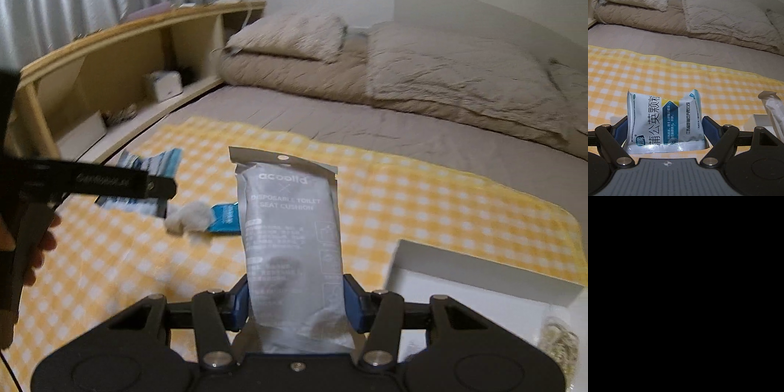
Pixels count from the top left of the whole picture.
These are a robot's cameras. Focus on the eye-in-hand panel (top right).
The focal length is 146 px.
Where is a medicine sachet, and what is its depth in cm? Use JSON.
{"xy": [663, 121], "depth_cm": 13.5}
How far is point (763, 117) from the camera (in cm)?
33.1
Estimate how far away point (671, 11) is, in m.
0.76
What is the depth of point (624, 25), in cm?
73.9
